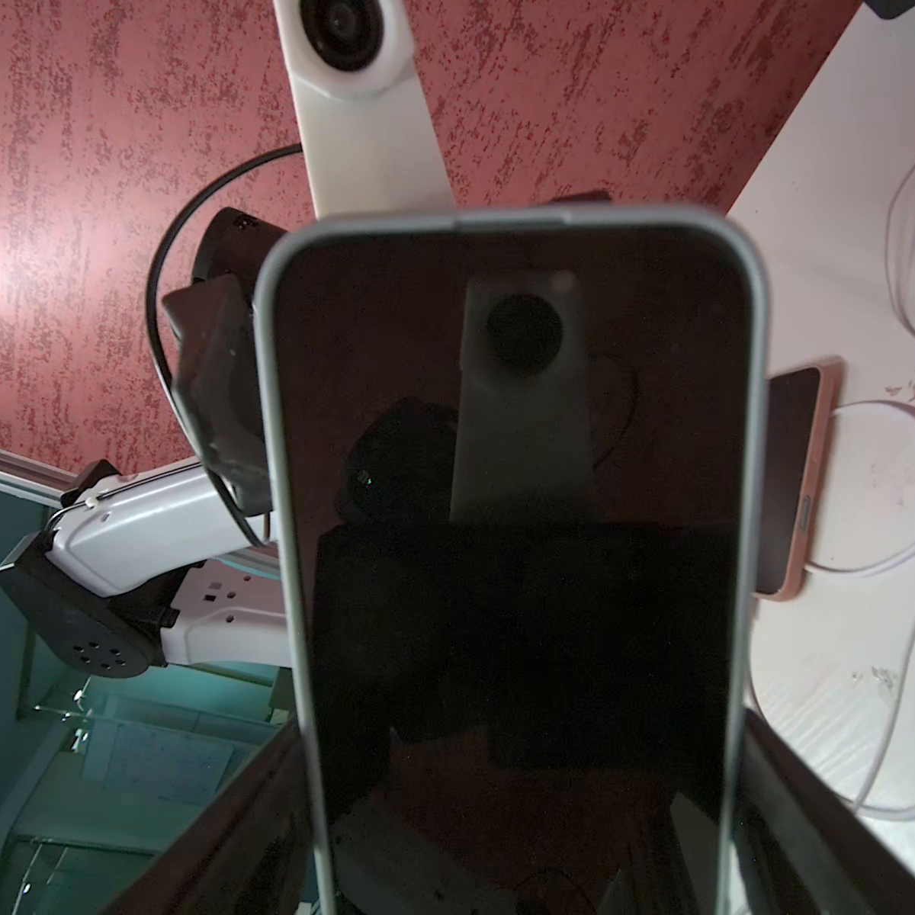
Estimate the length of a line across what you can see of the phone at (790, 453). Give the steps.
Actual size ≈ 14.7 cm
Opposite edges: (763, 596), (807, 366)
Size in the image = √((807 − 763)² + (596 − 366)²) = 234 px
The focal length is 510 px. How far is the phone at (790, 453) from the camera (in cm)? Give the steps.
Depth = focal length × actual size / size in the image = 510 × 14.7 / 234 = 32.0 cm
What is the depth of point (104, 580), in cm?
33.1
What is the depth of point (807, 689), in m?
0.29
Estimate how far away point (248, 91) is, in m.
0.50
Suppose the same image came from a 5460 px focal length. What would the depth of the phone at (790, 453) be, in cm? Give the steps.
Depth = focal length × actual size / size in the image = 5460 × 14.7 / 234 = 343.0 cm
